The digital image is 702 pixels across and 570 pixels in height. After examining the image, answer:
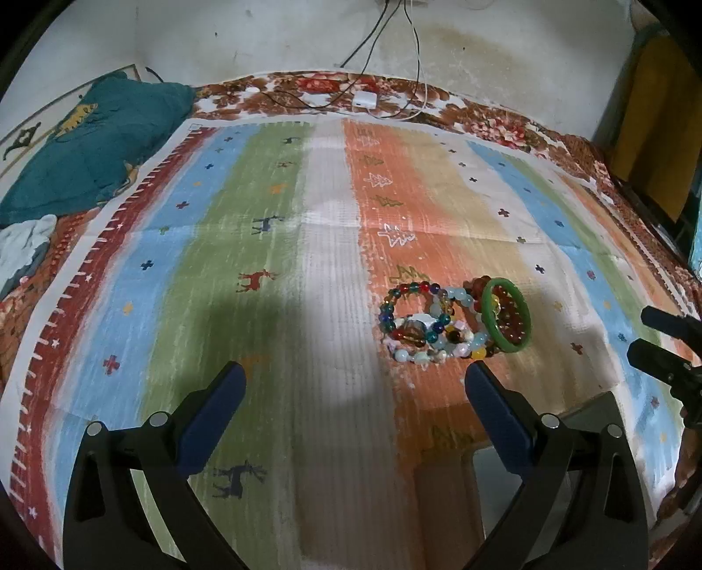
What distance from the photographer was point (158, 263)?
224 millimetres

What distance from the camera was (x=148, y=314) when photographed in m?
0.187

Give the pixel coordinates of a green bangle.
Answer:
(507, 314)

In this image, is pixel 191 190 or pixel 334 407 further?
pixel 191 190

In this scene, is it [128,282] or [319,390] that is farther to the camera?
[128,282]

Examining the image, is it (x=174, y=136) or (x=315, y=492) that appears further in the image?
(x=174, y=136)

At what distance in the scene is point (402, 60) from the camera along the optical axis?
66.8 centimetres

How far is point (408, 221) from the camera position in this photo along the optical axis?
12.16 inches

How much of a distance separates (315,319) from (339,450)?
101mm

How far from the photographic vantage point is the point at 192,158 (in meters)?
0.380

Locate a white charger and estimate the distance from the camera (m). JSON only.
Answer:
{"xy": [364, 100], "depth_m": 0.648}

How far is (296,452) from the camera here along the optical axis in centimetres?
14.2

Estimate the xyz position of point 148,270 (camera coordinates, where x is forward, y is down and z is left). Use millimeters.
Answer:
(217, -20, 213)

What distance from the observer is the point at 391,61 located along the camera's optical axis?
0.672 m

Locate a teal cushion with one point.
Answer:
(88,145)

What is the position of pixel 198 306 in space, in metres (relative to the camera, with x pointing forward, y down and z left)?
(0.201, 0.014, 0.134)

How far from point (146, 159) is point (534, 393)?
0.695 m

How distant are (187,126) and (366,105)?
478mm

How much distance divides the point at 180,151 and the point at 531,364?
0.648 meters

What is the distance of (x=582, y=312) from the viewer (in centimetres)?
25.2
